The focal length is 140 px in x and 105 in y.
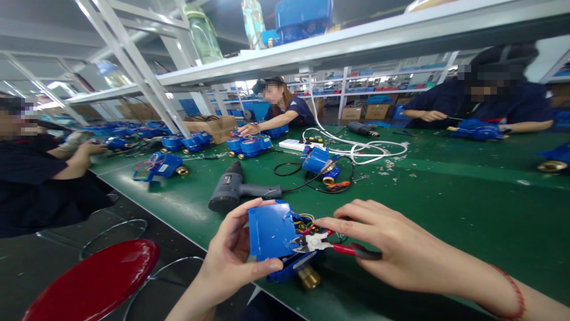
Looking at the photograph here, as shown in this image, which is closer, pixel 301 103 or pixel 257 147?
pixel 257 147

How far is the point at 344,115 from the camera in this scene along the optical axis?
429.1 centimetres

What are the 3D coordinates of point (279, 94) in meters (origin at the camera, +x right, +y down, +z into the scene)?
(-0.064, -0.649, 1.031)

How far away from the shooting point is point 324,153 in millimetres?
464

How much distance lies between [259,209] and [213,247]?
0.219ft

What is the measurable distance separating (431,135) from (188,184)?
127.0 cm

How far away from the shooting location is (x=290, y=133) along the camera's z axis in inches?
41.71

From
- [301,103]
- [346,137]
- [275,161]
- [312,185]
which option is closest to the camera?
[312,185]

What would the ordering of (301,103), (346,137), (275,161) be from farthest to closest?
(301,103)
(346,137)
(275,161)

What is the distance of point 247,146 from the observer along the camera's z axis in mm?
646

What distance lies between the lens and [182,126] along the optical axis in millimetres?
818

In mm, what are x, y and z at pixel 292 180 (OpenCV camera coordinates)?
(18, 86, 498)

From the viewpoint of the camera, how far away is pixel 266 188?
16.37 inches

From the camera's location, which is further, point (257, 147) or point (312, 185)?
point (257, 147)

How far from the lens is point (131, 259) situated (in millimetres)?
525

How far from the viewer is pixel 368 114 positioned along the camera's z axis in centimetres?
413.8

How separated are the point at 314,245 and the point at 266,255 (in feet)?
0.172

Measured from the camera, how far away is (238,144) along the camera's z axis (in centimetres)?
68.5

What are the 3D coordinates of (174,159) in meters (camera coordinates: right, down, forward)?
(-0.452, -0.012, 0.564)

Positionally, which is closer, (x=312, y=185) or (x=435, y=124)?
(x=312, y=185)

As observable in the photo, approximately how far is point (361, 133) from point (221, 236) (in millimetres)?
945

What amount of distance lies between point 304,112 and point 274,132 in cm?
33.1

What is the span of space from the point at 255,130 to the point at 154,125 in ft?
3.991
